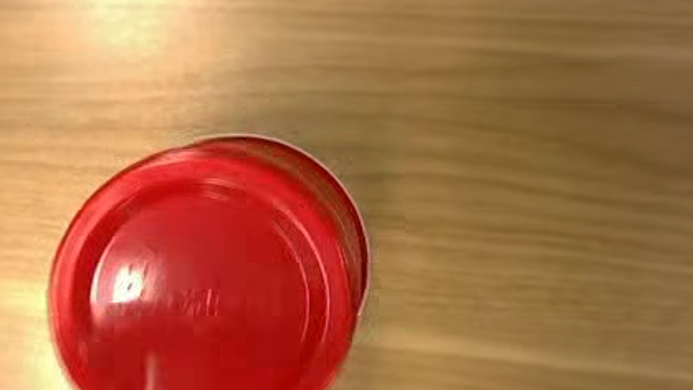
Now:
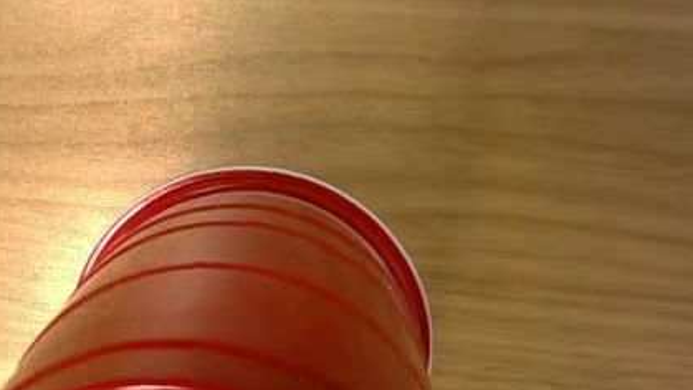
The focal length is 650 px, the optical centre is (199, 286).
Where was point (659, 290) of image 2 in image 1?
[540, 226]
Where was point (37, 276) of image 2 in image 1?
hidden
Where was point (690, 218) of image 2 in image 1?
[556, 176]
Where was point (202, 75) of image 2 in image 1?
[226, 81]
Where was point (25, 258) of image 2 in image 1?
hidden
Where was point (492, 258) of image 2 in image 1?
[426, 205]
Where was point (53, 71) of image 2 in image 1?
[123, 79]
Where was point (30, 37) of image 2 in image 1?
[108, 55]
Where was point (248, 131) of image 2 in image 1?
[257, 119]
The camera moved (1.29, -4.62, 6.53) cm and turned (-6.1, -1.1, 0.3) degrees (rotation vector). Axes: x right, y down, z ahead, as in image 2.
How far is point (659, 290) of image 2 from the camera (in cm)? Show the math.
Match in image 1: (540, 226)
Lens distortion: too large to triangulate
Estimated depth ~ 15.5 cm
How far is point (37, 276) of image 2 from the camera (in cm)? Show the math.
Match in image 1: hidden, so can't triangulate
Estimated depth ~ 17.5 cm
